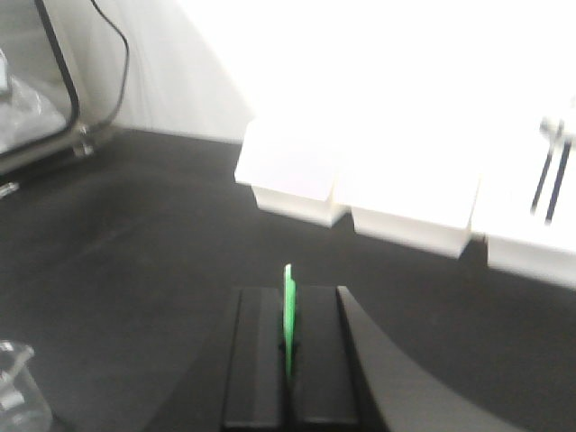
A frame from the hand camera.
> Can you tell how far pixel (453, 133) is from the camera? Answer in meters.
It's 0.625 m away.
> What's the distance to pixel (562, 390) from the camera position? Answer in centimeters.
Estimated at 33.7 cm.
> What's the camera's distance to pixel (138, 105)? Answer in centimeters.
Approximately 106.7 cm.
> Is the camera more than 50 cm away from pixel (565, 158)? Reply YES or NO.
NO
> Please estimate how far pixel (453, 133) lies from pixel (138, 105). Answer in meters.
My estimate is 0.754 m.
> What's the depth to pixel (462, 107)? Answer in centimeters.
Approximately 60.5 cm.
